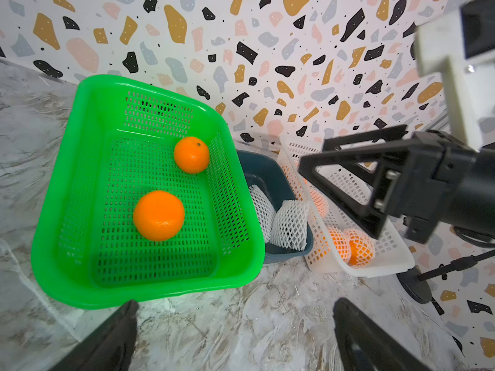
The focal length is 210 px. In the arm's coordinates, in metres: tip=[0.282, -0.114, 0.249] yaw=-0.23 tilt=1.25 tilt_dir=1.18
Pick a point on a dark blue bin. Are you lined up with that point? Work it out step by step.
Dark blue bin: at (265, 169)
Where the gripper would land if lowered straight down: (149, 364)
Error right in the image ≈ 0.176 m
Error up in the image ≈ 0.364 m
Image right, in the arm's axes = (cos(yaw), sin(yaw)) = (cos(-0.23), sin(-0.23)) = (0.974, -0.228)
Image up, in the arm's axes = (-sin(yaw), cos(yaw)) = (0.228, 0.974)
Move = error right · image right + error up · image up = 0.176 · (0.974, -0.228) + 0.364 · (0.228, 0.974) = (0.254, 0.314) m
New position = tip + move = (0.282, -0.114) + (0.254, 0.314) = (0.536, 0.200) m
Distance to move = √(0.254² + 0.314²) = 0.404 m
Lined up (within 0.02 m)? 0.404 ≥ 0.02, so no
